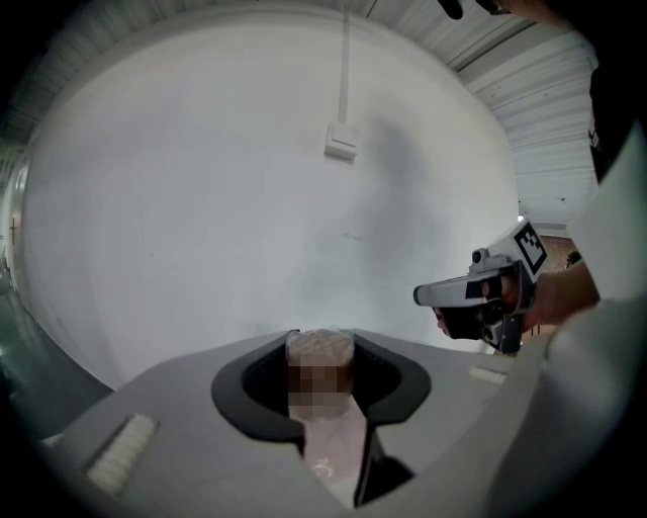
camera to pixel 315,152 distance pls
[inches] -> ~14.5 in
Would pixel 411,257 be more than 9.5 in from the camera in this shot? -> yep
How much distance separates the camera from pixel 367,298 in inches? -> ~18.3 in
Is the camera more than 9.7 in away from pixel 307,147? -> yep
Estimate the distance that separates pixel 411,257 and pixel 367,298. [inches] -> ~8.5 in
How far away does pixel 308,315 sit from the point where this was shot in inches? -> ~16.7 in
